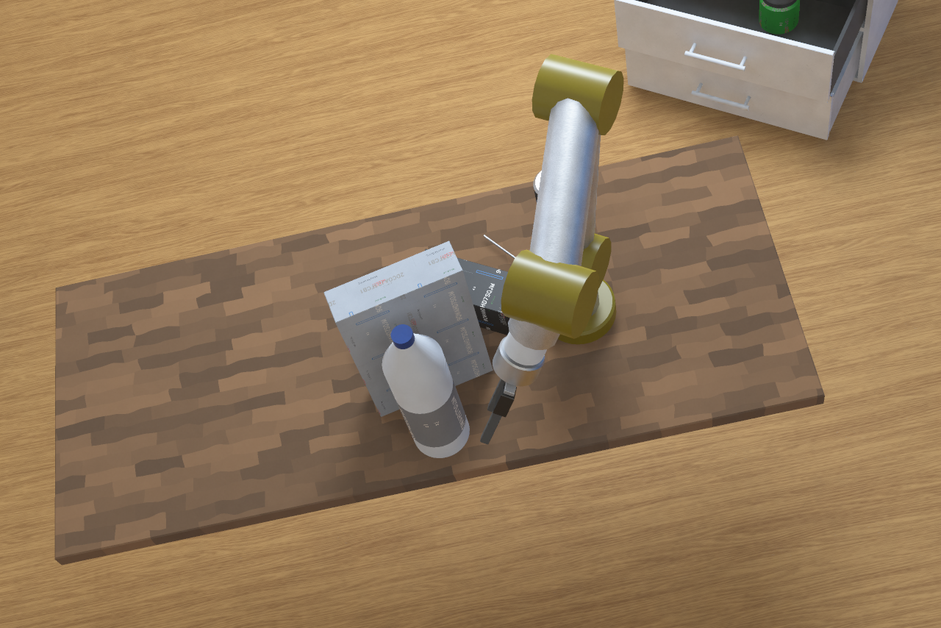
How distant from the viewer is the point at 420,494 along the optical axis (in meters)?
2.766

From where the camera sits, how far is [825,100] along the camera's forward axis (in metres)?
2.869

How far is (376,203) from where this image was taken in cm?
315.1

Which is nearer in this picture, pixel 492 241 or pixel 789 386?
pixel 789 386

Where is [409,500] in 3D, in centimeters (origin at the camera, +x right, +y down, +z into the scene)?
(-12.4, 37.8, 276.4)

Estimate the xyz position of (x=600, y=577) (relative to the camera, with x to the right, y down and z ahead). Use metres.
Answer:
(0.250, 0.507, 2.621)

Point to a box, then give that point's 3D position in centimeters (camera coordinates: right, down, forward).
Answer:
(417, 304), at (-7.4, -1.4, 191.3)

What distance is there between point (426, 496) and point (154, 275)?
2.486 ft

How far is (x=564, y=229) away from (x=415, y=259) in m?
0.273

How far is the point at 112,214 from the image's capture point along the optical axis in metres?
3.256

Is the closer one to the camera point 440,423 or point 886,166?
point 440,423

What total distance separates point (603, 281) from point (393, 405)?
0.385 meters

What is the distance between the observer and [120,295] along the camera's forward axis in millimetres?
2328

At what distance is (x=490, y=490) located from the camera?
9.011ft

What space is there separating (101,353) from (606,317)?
0.843m

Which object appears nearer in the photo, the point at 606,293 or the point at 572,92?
the point at 572,92

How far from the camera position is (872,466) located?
104.22 inches

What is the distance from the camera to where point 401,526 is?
2.738 metres
